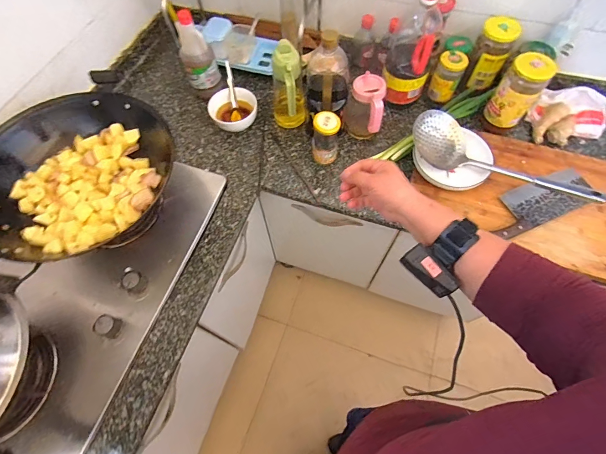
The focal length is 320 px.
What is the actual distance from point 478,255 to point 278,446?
1224 mm

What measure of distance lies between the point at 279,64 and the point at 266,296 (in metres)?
0.99

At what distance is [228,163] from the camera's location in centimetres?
80.8

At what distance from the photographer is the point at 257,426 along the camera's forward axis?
1.28 meters

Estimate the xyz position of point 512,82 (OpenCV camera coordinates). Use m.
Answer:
(0.470, -0.324, 0.726)

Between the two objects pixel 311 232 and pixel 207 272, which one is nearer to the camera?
pixel 207 272

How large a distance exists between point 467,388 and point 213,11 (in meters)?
1.58

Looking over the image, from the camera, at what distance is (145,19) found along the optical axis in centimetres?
93.3

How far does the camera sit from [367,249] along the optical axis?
133.1 centimetres

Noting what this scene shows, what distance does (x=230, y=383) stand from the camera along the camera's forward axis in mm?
1321

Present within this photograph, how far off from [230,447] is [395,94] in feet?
4.42

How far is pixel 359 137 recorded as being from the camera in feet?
2.72

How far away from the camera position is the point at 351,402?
4.152ft

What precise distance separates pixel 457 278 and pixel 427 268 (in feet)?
0.15

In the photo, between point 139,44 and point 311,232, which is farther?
point 311,232

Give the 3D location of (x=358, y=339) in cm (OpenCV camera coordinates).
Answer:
(23.6, 47.5, 138.1)

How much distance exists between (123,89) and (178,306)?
648 millimetres

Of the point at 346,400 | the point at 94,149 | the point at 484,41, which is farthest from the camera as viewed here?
the point at 346,400

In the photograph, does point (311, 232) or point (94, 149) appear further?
point (311, 232)

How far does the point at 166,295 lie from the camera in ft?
2.21

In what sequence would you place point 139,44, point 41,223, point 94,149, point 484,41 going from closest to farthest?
point 41,223 < point 94,149 < point 484,41 < point 139,44

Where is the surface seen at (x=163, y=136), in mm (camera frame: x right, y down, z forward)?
(-282, -183, 646)

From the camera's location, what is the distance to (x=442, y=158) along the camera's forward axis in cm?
76.5
